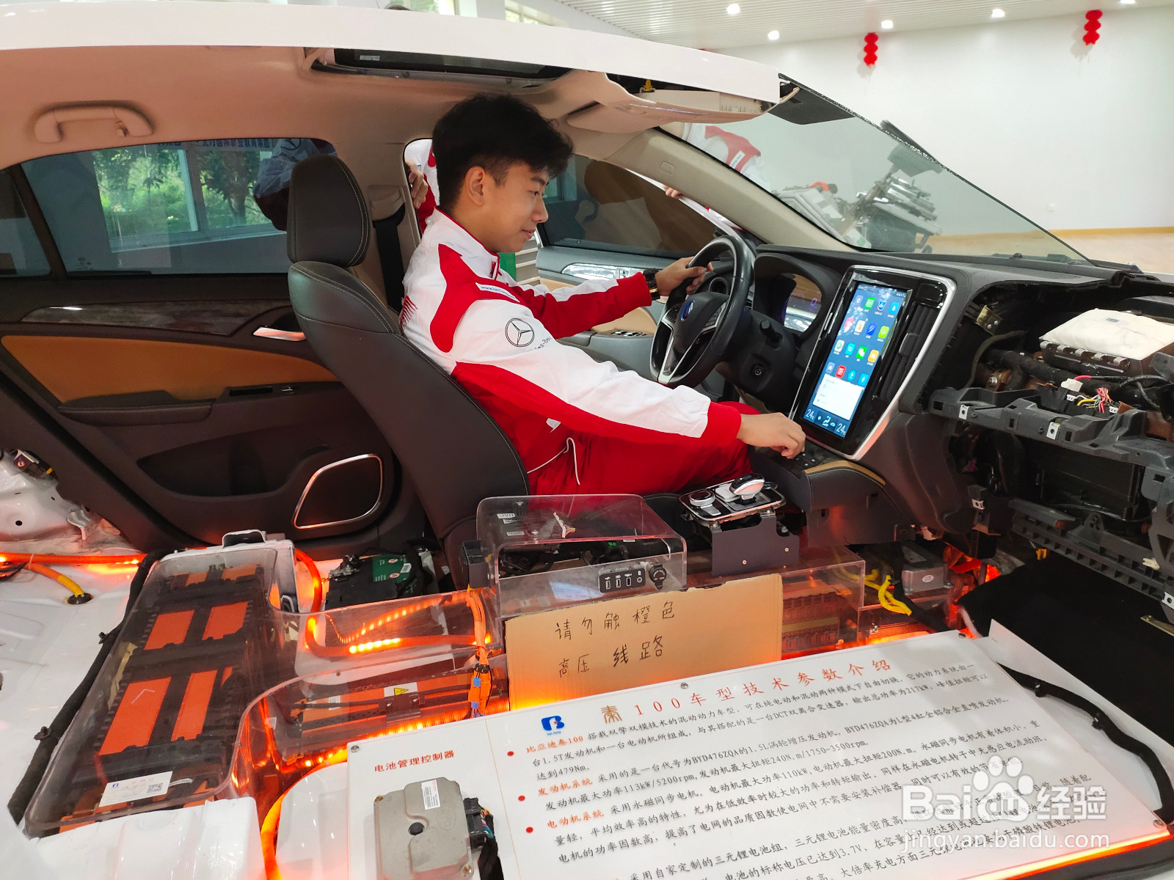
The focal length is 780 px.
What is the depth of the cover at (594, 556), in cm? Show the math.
Edge pixels: (486, 577), (685, 544)
Physical size ≈ 37.5 cm
Size in pixels = √((685 - 486)² + (577 - 544)²) = 202 px
Depth = focal length × physical size / size in pixels = 780 × 37.5 / 202 = 144.8 cm
